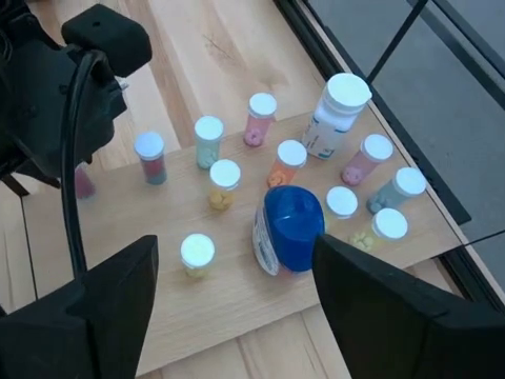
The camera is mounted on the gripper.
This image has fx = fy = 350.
How far is it, along the gripper's heading, from the fingertips to the wider blue bottle seen at (x=288, y=226), in m?
Answer:
The wider blue bottle seen at (x=288, y=226) is 0.127 metres ahead.
Give the horizontal offset in the image from the fingertips to the wider blue bottle seen at (x=288, y=226). Report lengths in m.
Answer:
Estimate: 0.049 metres right.
